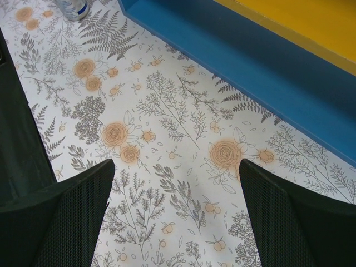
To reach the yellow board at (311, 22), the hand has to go right.
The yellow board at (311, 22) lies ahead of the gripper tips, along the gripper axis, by 127 millimetres.
